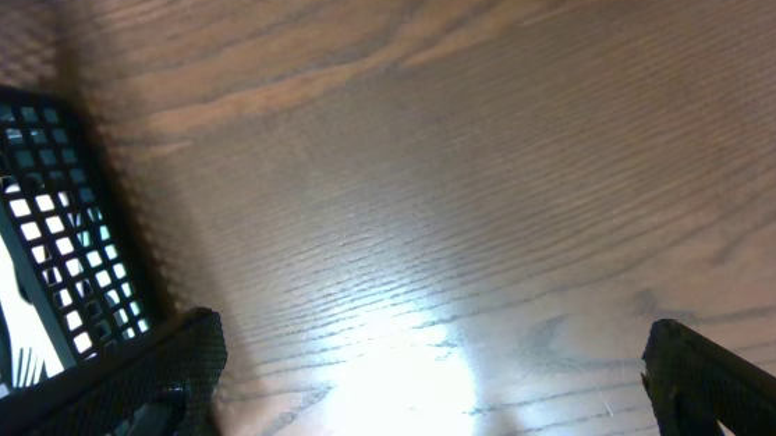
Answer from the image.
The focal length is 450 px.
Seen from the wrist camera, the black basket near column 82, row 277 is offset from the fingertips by 18.6 centimeters to the left.
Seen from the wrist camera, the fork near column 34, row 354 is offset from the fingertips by 25.9 centimeters to the left.
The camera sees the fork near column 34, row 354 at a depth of 29.2 centimeters.
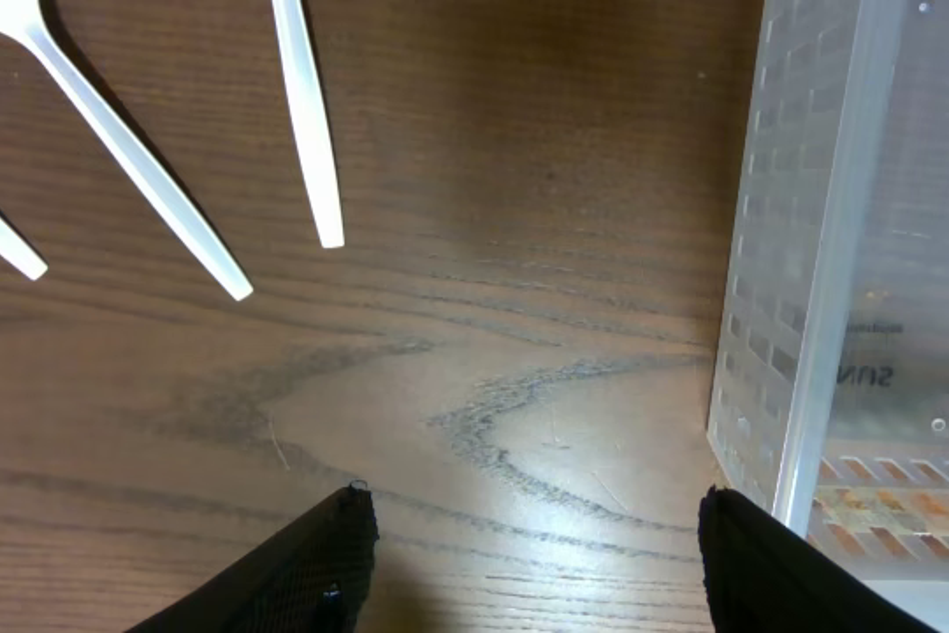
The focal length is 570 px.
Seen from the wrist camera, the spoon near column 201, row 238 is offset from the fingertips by 11.6 centimeters to the left.
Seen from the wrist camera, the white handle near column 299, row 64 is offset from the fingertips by 7.6 centimeters to the left.
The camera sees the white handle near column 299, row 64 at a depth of 18.7 centimeters.
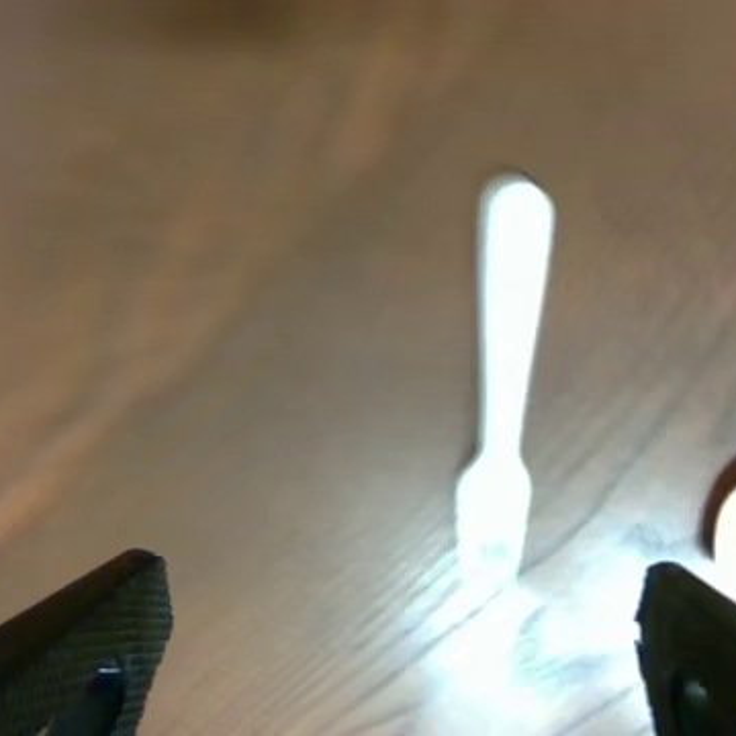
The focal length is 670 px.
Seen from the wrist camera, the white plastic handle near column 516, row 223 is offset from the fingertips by 4.3 centimeters to the right.
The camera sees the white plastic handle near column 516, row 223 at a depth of 25.1 centimeters.
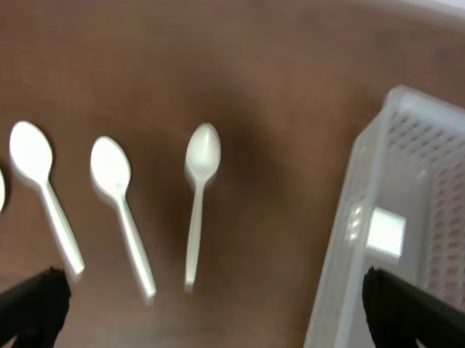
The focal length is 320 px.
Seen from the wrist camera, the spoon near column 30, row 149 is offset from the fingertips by 19.3 centimeters to the left.
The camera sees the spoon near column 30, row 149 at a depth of 33.1 centimeters.
